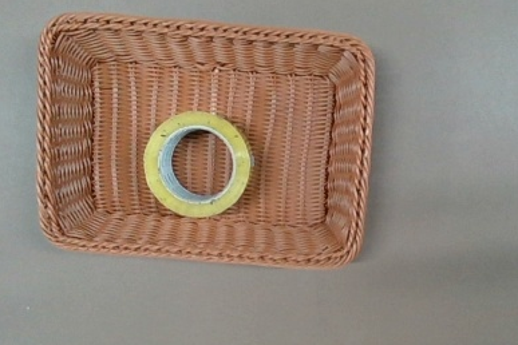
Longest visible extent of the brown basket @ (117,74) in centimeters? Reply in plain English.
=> 34.8cm, roughly.
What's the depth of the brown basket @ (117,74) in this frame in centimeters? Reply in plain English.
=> 58.9cm or so.
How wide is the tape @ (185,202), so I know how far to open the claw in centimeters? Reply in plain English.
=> Roughly 11.2cm.
